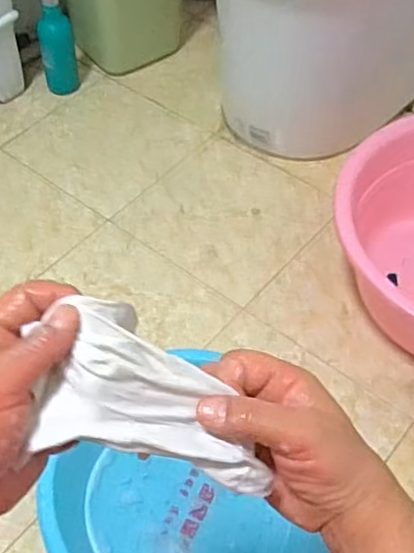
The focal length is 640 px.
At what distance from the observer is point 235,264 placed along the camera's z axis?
111.3 cm

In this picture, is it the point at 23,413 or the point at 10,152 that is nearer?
the point at 23,413

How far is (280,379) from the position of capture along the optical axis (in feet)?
1.158

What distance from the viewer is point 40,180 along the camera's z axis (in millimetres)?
1215

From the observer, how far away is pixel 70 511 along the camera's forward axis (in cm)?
82.0

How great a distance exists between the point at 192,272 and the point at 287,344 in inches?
8.29

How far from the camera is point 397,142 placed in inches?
41.08

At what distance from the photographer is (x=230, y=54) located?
1.154 metres

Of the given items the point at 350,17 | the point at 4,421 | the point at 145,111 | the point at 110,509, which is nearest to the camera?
the point at 4,421

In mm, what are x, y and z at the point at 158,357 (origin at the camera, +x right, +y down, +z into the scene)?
(-25, 42, 321)

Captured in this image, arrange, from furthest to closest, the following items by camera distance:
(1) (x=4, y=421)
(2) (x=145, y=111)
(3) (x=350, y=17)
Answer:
(2) (x=145, y=111), (3) (x=350, y=17), (1) (x=4, y=421)

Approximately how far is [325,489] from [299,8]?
0.936 meters

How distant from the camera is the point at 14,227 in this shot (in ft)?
3.774

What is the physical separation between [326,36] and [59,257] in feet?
1.930

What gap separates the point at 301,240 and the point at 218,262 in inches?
6.13

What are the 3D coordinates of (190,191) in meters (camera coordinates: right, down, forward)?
(-0.034, -0.159, 1.216)

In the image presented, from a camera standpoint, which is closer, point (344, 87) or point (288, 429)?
point (288, 429)

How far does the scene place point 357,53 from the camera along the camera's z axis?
112.4cm

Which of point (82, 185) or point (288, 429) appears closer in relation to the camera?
point (288, 429)

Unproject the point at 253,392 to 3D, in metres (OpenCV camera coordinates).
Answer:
(0.025, 0.064, 0.353)

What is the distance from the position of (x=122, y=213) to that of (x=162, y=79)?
1.269 ft

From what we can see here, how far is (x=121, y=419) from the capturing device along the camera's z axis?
31.3 centimetres

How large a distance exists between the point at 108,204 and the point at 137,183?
0.245 ft
